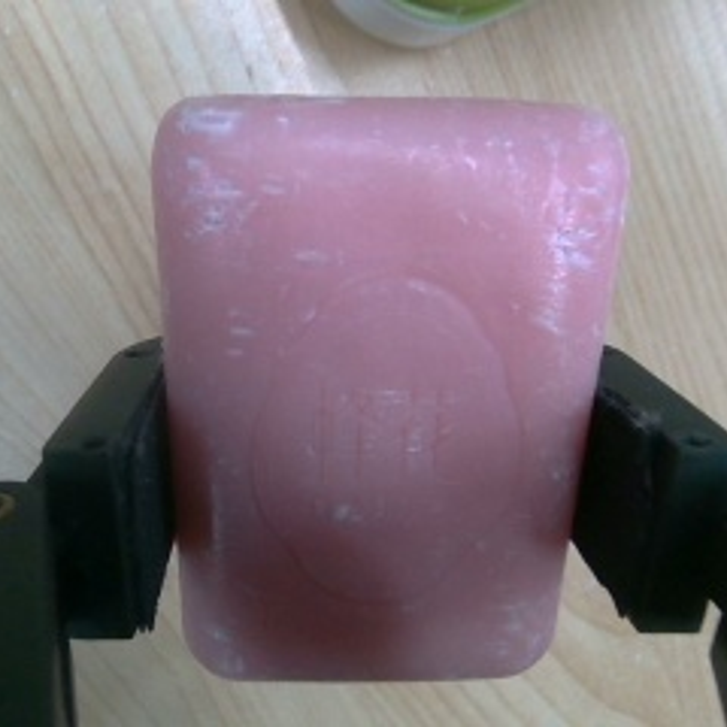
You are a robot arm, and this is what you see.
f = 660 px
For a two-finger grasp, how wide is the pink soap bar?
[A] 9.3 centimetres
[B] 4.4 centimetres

B

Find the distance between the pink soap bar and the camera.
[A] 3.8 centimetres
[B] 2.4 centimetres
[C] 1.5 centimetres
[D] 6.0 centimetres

D

